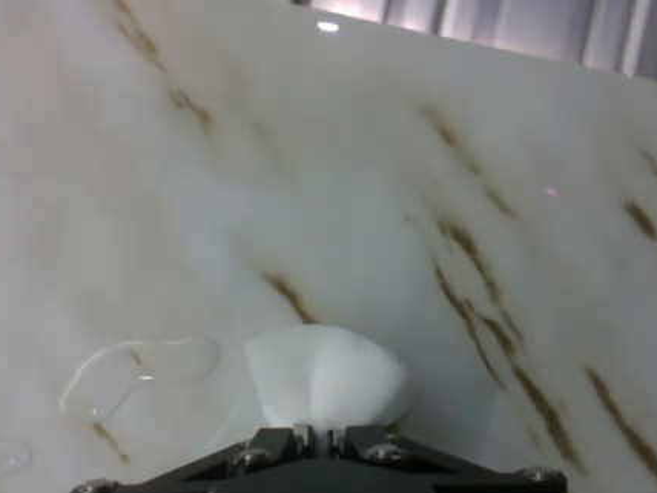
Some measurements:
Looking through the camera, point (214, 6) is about 299 millimeters away.
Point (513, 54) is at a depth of 296 millimeters.
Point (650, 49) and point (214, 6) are 187 millimeters apart.
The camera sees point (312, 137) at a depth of 297 millimeters.
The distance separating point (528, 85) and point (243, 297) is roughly 152 millimeters.
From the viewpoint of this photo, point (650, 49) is 297 millimeters away.
